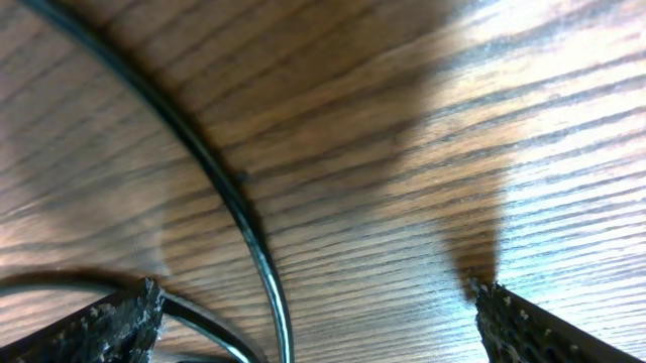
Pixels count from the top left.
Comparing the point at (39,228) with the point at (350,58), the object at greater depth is the point at (39,228).
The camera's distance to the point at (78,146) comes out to 7.8 cm.
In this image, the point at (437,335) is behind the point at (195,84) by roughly 4.0 cm.
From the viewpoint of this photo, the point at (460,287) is 9.5 cm away.
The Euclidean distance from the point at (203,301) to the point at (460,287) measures 8.0 cm.
